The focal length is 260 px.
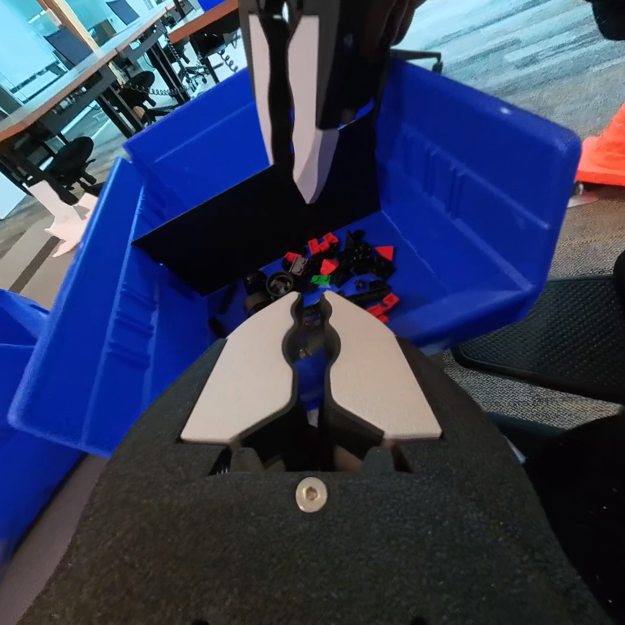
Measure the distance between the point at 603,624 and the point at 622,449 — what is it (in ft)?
0.416

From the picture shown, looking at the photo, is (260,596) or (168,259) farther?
(168,259)

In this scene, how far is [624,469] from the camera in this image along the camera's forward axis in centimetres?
11.3

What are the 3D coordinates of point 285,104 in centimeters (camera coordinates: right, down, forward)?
(-1.7, -13.3, 16.7)

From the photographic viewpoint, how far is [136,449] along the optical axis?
0.062 m

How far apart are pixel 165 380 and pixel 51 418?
58 mm

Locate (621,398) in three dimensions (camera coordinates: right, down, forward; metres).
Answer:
(0.176, 0.049, 0.149)

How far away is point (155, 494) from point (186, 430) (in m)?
0.014

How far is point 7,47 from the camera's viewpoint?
136.25 inches

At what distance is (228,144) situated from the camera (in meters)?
0.284

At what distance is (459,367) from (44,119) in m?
2.633

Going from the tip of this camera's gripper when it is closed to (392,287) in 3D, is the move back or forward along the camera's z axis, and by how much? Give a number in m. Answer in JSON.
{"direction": "forward", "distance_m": 0.045}

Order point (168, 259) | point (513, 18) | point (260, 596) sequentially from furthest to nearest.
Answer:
point (513, 18)
point (168, 259)
point (260, 596)

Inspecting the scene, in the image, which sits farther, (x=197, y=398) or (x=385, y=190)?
(x=385, y=190)

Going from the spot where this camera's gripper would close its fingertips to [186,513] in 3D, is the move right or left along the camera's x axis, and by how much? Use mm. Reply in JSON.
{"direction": "left", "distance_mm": 23}

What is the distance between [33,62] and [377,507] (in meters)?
6.442

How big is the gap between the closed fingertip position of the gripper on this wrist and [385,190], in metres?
0.120

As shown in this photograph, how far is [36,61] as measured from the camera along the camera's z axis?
12.265 feet

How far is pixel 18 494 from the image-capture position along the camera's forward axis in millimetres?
170

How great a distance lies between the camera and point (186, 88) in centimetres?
335.9

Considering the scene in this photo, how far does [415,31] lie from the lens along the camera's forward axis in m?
2.237

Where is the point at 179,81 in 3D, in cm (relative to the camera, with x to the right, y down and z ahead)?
(-162.8, -283.1, 321.8)

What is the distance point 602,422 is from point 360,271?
156mm

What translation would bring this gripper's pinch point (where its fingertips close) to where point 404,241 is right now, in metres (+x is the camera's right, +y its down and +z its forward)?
(0.071, -0.047, 0.059)

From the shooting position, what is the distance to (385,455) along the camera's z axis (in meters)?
0.059

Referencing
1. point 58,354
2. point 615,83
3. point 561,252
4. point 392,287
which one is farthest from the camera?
point 615,83

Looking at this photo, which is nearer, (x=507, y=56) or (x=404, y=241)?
(x=404, y=241)
